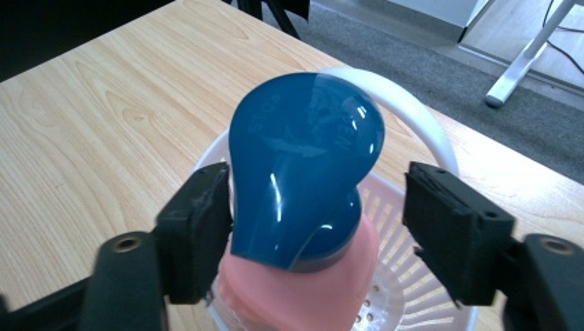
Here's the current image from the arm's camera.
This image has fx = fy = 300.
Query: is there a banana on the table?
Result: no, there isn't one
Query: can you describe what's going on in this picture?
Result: a gripper with black fingers is positioned around a pink bottle with a shiny blue pump top. the bottle is in a white plastic basket on a light wood table. there's grey carpet and some furniture legs in the background.
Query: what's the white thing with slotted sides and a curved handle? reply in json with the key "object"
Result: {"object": "basket"}
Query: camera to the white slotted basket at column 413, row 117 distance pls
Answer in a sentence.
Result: The white slotted basket at column 413, row 117 has a depth from the camera of 10.5 centimeters.
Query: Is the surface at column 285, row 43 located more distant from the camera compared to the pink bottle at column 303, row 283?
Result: Yes
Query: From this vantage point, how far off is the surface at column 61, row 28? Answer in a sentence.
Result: The distance from the camera to the surface at column 61, row 28 is 85.9 centimeters.
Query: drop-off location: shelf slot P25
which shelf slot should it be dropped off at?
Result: slot P25
